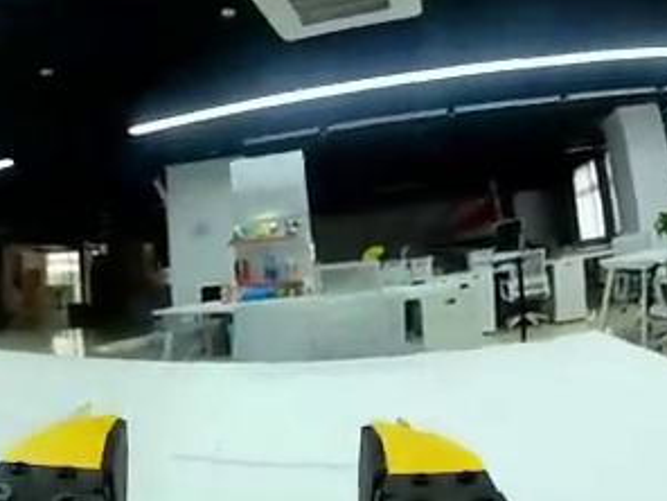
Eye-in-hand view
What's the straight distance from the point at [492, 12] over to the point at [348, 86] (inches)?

Roughly 57.7 inches.

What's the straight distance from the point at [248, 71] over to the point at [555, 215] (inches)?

Roughly 156.6 inches.

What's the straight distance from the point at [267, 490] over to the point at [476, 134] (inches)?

Roughly 217.3 inches.

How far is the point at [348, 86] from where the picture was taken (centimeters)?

The point at [348, 86] sits about 391.8 centimeters away.

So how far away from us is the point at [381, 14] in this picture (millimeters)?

Maybe 2683 millimeters.

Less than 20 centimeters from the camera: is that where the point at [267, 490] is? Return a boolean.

false

